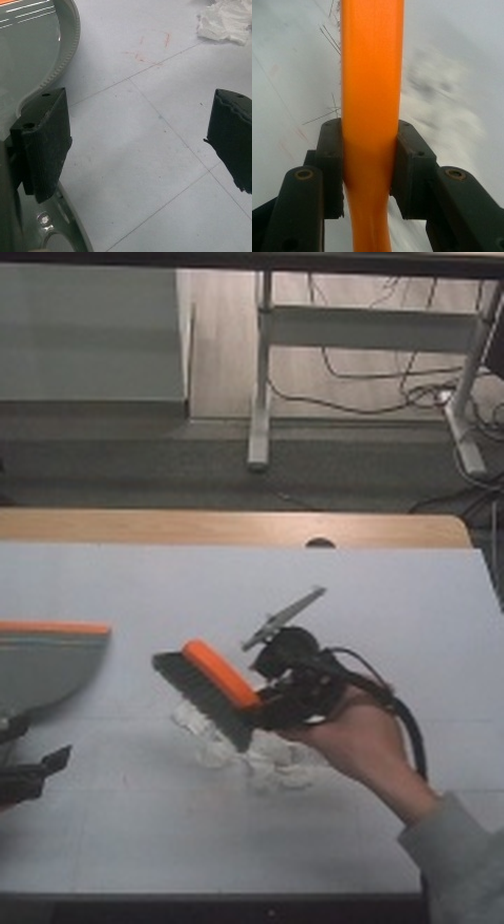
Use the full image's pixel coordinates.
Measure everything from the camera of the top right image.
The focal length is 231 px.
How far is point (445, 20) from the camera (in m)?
0.230
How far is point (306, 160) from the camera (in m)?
0.087
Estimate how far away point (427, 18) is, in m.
0.234
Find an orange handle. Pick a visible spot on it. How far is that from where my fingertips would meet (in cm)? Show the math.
Where the fingertips would meet: pixel (362, 138), depth ≈ 11.2 cm
Orange handle: pixel (369, 78), depth ≈ 8.3 cm
Forward = object depth - fingertip depth = 8.3 - 11.2 = -2.9 cm
Right of the fingertips ≈ 0.0 cm
Down from the fingertips ≈ -2.3 cm
Total distance = √(forward² + right² + down²) = √((-2.9)² + 0.0² + (-2.3)²) = 3.7 cm
